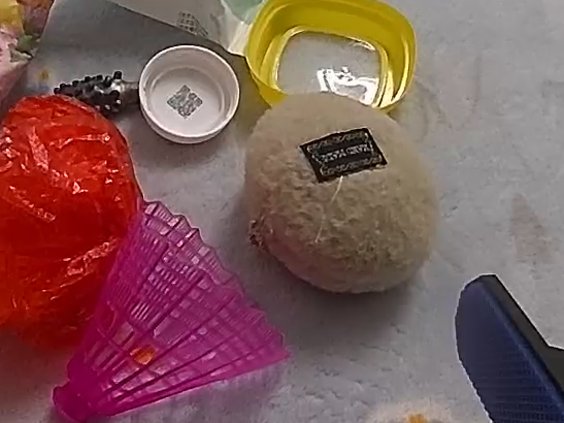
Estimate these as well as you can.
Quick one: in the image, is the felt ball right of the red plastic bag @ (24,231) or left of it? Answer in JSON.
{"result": "right"}
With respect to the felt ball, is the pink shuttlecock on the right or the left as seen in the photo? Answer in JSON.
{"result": "left"}
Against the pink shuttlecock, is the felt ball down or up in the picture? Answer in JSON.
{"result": "up"}
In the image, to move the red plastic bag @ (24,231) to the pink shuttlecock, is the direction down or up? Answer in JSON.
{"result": "down"}
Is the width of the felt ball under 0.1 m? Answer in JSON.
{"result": true}
